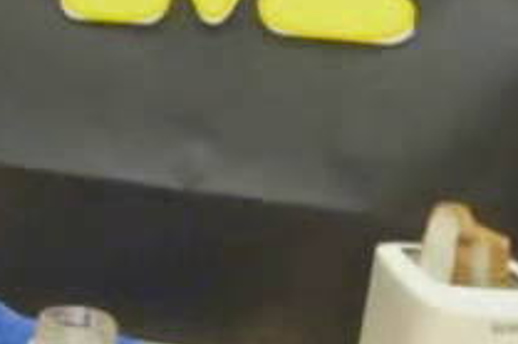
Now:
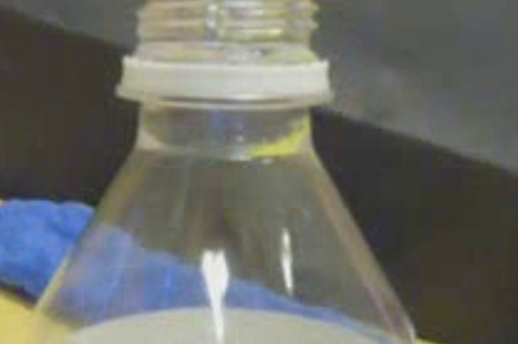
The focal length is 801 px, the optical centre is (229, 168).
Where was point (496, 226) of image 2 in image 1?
[319, 249]
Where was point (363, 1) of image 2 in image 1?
[163, 85]
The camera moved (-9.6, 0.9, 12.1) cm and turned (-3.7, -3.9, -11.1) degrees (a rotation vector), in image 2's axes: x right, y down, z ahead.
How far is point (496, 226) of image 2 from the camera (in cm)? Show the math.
Same point in image 1: (319, 249)
Lens distortion: too large to triangulate
Estimated depth ≈ 59.9 cm
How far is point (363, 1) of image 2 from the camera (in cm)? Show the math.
Same point in image 1: (163, 85)
Lens distortion: too large to triangulate
Estimated depth ≈ 61.0 cm
